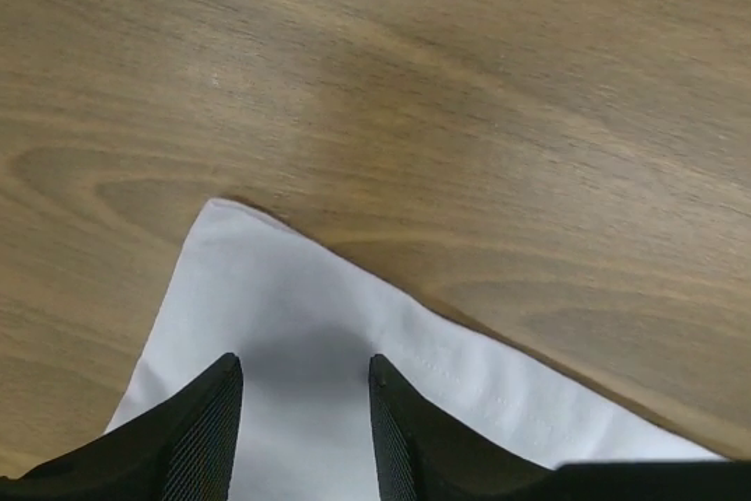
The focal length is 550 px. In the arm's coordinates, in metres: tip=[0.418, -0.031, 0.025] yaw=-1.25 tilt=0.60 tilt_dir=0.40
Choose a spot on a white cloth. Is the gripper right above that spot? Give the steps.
White cloth: pixel (260, 294)
Where the gripper would land: (304, 357)
Error right in the image ≈ -0.012 m
Error up in the image ≈ 0.019 m
Image right, in the arm's axes = (cos(yaw), sin(yaw)) = (cos(-1.25), sin(-1.25)) = (0.315, -0.949)
Image up, in the arm's axes = (-sin(yaw), cos(yaw)) = (0.949, 0.315)
Move = error right × image right + error up × image up = -0.012 × (0.315, -0.949) + 0.019 × (0.949, 0.315) = (0.014, 0.017) m
New position = tip + move = (0.418, -0.031) + (0.014, 0.017) = (0.432, -0.014) m
Length of the move = √(0.014² + 0.017²) = 0.022 m
Lined up (within 0.02 m)? 0.022 ≥ 0.02, so no
